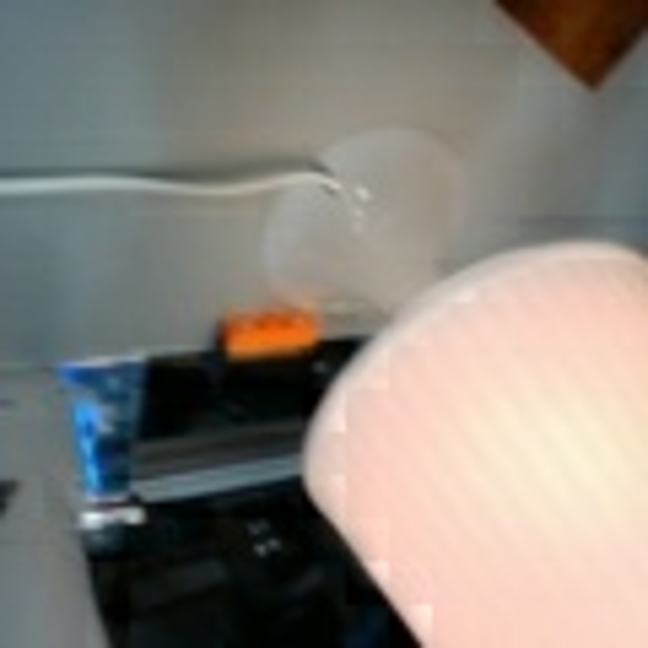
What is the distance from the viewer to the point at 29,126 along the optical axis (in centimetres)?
36.2

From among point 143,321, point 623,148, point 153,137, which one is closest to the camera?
point 153,137

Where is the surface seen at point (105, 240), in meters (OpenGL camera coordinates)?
(-0.123, 0.055, -0.412)

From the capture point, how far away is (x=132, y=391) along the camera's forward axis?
0.617 metres

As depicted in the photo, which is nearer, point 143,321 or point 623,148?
point 143,321

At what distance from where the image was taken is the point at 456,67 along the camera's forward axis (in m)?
0.440

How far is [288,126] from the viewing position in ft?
1.363

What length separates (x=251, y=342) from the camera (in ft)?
1.595

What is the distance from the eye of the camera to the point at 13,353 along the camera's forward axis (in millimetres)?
427

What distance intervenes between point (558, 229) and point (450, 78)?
0.147 meters

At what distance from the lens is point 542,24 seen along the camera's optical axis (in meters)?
0.429

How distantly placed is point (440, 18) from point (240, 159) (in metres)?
0.124

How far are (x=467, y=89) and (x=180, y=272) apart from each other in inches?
7.31

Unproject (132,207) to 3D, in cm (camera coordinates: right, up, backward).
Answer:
(-10.8, 7.0, -40.7)

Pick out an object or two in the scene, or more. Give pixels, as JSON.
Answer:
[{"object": "white cable", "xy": [164, 186]}]

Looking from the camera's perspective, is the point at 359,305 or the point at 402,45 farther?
the point at 359,305

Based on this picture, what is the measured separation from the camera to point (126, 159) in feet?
1.275

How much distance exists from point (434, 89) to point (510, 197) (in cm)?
9.6
